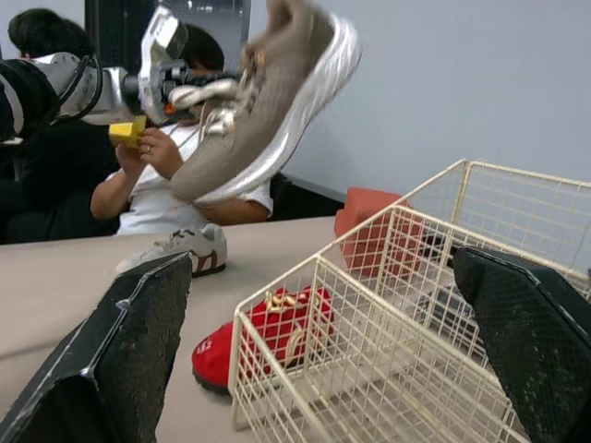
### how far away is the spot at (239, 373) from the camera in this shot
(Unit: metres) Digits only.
0.274

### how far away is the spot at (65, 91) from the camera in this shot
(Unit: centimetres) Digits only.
36.0

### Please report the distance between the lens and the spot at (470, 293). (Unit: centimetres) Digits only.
9.3

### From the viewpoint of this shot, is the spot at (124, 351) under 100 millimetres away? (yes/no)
yes

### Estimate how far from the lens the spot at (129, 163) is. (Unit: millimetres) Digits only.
778

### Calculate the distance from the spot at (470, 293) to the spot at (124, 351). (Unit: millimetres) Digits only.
82

